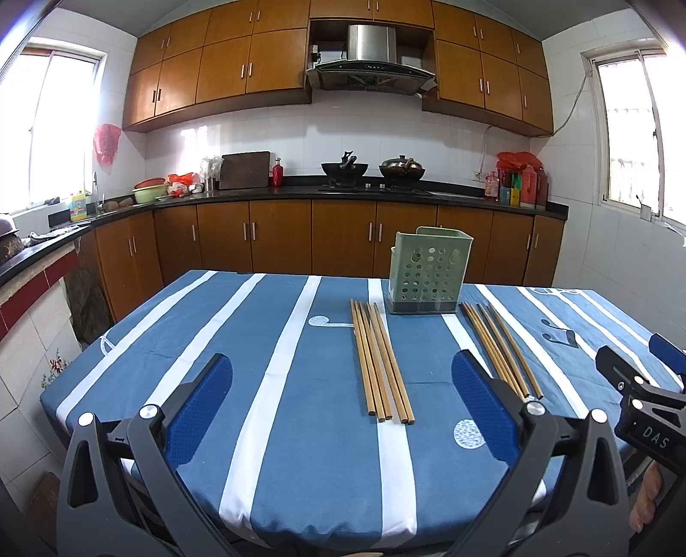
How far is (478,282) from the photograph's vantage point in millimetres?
1693

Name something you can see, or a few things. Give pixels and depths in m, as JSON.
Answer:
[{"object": "green perforated utensil holder", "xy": [427, 277], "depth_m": 0.429}]

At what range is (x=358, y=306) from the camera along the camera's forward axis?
472mm

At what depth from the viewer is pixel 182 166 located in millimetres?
1886

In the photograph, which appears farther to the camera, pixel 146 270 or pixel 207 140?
pixel 207 140

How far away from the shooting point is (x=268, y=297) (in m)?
0.50

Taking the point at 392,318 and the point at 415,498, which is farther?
the point at 392,318

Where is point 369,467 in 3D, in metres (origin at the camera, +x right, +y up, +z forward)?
(0.024, -0.165, 0.186)

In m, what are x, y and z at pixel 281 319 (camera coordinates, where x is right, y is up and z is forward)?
(-0.100, -0.068, 0.421)

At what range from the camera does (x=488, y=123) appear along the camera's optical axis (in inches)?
68.35

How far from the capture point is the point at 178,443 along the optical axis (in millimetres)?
61

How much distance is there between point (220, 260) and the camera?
1610 millimetres

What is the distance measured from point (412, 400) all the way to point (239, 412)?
18.8cm

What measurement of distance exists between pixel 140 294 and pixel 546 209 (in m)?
3.16

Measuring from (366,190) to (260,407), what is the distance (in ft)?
4.99

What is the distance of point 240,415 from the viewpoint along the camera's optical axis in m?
0.23

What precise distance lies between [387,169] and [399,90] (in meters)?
0.75

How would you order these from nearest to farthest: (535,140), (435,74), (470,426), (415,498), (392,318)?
(415,498) < (470,426) < (392,318) < (435,74) < (535,140)
